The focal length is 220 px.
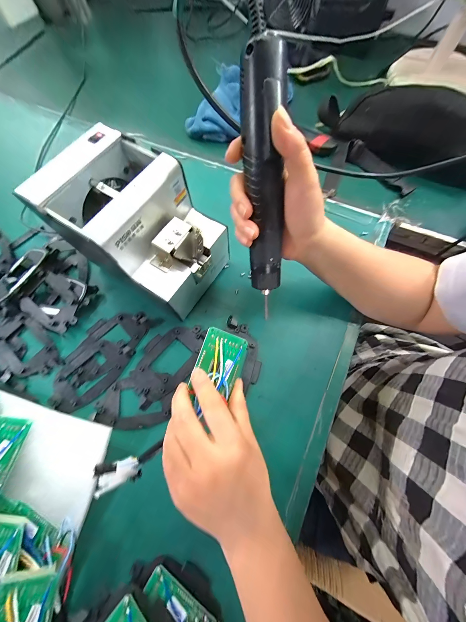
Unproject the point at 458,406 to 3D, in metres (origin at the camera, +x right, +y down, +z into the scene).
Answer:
(0.220, 0.093, 0.215)

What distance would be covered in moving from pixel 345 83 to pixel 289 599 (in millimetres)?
843

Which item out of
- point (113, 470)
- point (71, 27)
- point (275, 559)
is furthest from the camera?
point (71, 27)

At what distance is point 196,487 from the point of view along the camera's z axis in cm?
16.6

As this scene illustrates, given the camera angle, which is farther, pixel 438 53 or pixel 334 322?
pixel 438 53

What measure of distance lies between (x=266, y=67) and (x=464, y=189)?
0.45 meters

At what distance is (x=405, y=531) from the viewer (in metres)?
0.22

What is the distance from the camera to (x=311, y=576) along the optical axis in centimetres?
43.3

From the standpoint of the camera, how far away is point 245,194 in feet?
0.68

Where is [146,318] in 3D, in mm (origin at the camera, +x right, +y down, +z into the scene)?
(-127, 10, 323)

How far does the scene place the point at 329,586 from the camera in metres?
0.42

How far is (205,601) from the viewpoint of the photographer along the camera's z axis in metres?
0.22

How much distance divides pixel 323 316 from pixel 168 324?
22.7 centimetres

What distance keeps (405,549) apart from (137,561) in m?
0.27

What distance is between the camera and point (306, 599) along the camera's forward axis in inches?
6.87

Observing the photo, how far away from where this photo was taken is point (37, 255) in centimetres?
33.7

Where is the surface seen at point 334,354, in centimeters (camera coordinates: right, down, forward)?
(15.0, 6.4, 32.4)

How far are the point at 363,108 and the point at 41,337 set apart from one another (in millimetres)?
664

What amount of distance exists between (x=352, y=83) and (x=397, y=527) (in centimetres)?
80.5

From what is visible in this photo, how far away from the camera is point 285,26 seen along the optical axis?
575mm

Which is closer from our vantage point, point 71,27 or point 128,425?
point 128,425

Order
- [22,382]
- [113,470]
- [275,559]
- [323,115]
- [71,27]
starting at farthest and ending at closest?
[71,27], [323,115], [22,382], [113,470], [275,559]

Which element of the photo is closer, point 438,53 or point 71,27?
point 438,53
